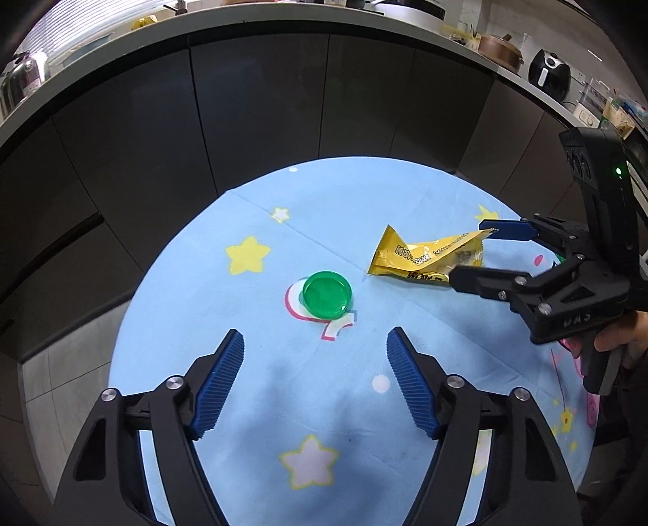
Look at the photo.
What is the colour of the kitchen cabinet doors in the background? Dark grey
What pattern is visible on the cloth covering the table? The cloth is printed with stars and dots, among other colourful designs.
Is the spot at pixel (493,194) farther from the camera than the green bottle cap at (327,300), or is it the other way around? the spot at pixel (493,194)
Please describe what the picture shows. A round table in a kitchen holds a green circular lid and a yellow wrapper, with black gripper jaws in the foreground and a person's hand holding another black gripper device on the right.
